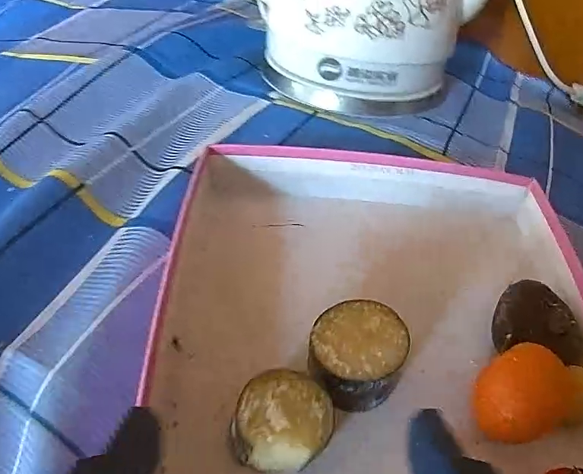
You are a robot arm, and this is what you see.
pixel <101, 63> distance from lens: 34.2cm.
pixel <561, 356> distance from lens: 17.0cm.
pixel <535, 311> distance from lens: 18.2cm.
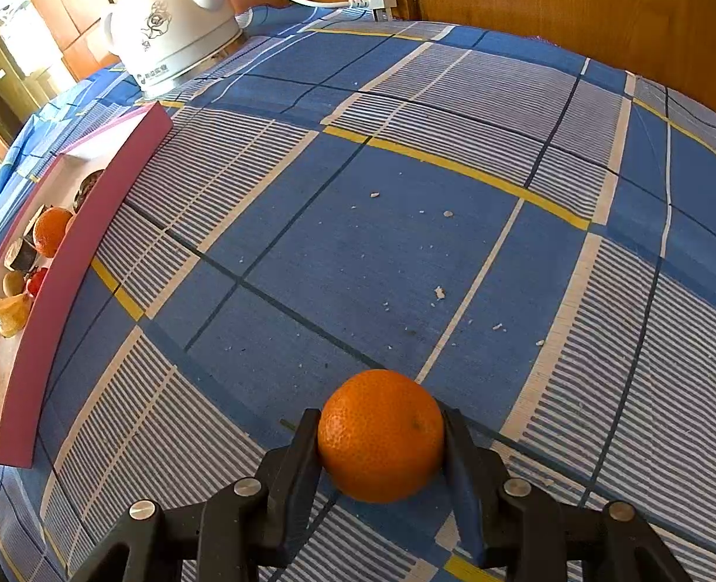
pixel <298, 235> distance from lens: 17.5cm.
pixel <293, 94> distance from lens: 24.8cm.
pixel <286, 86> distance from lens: 25.7cm.
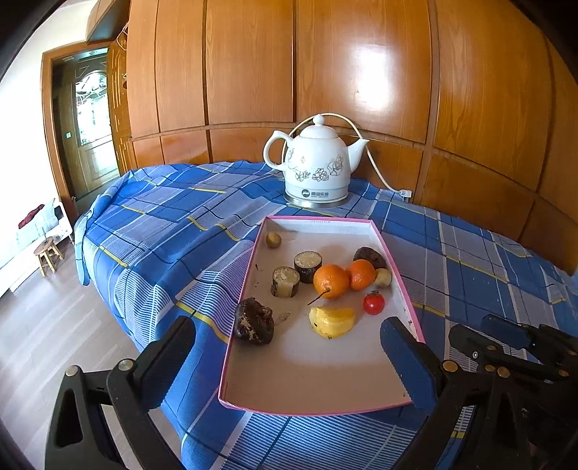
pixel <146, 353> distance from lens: 6.9cm.
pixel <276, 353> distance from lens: 20.7cm.
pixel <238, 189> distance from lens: 51.5cm.
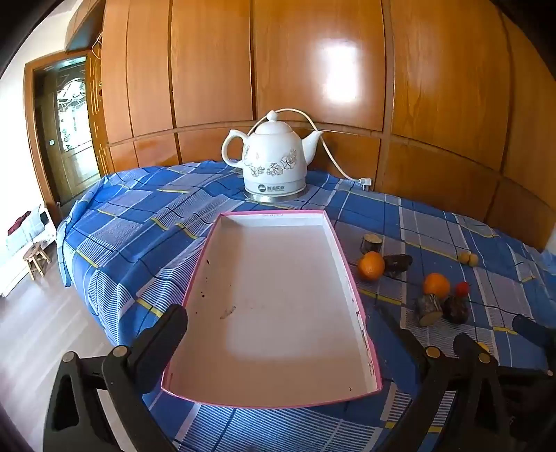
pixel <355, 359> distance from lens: 18.2cm.
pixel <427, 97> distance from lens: 33.9cm.
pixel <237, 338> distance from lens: 20.8cm.
